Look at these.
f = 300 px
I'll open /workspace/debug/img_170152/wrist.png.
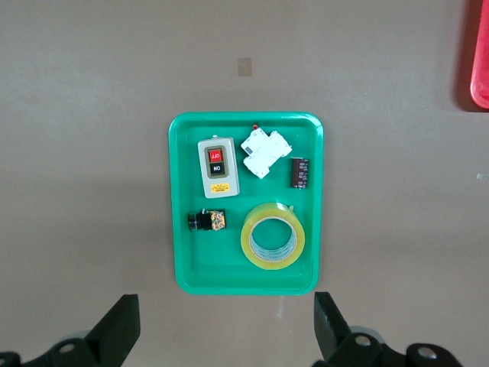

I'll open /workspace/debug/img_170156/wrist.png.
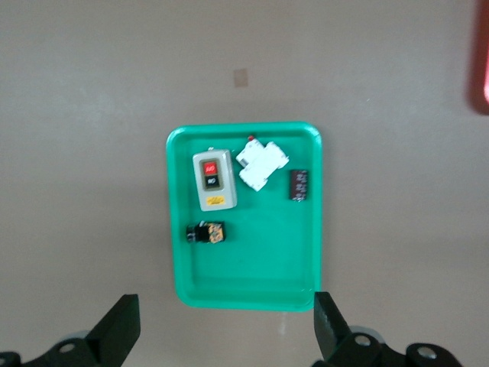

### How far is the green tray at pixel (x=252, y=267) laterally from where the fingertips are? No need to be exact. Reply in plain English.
The left-right offset of the green tray at pixel (x=252, y=267) with respect to the end effector is 0.02 m to the right.

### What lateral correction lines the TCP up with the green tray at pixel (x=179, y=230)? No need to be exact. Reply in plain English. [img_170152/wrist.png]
The off-center distance of the green tray at pixel (x=179, y=230) from the gripper centerline is 0.11 m to the left.

